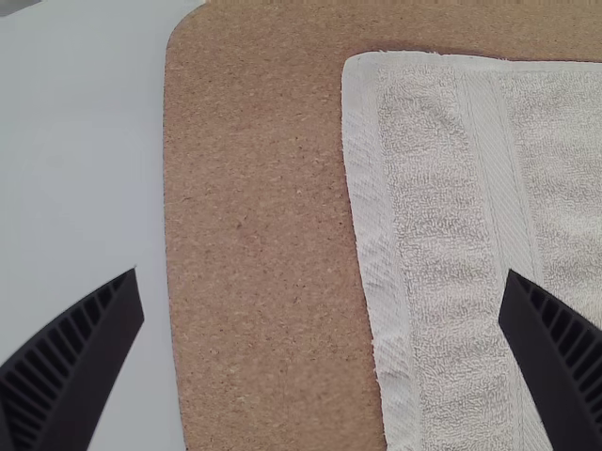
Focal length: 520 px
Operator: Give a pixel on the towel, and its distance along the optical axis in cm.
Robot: <442, 234>, 23.8 centimeters
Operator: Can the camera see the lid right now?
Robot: Nope
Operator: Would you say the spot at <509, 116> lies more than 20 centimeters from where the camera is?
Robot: Yep
